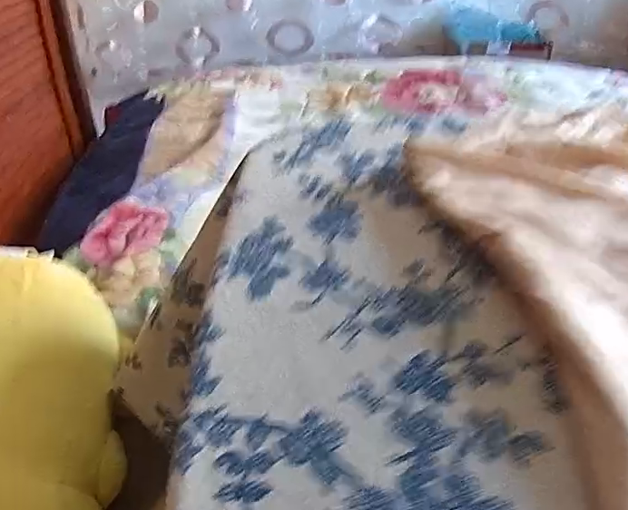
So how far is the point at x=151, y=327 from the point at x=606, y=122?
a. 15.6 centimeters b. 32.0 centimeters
b
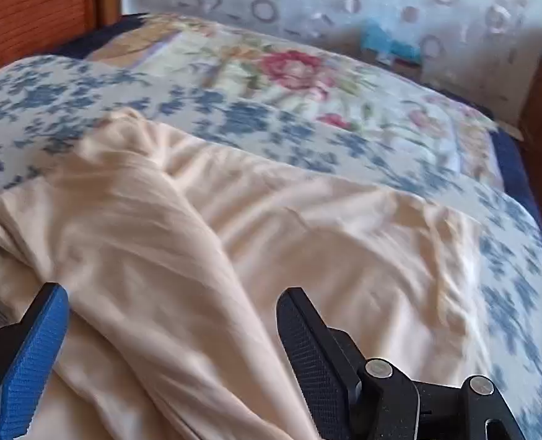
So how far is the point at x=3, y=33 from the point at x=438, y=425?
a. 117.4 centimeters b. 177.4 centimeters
a
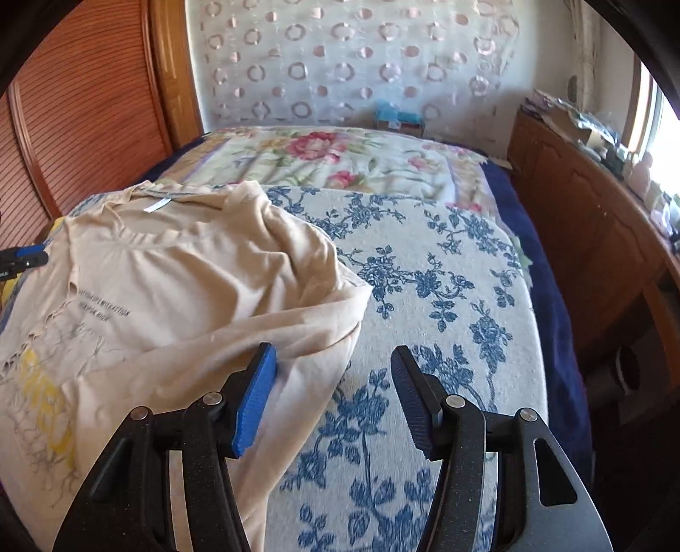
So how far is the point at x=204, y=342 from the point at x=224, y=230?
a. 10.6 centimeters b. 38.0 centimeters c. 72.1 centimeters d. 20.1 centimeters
a
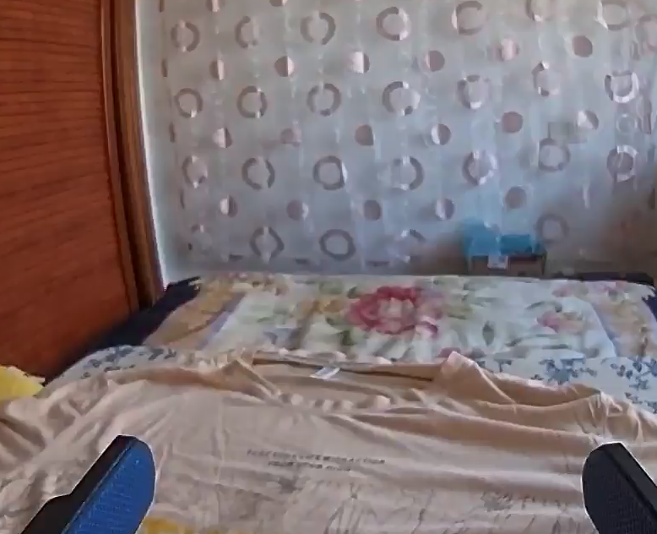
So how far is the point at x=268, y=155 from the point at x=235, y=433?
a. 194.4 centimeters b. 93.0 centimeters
a
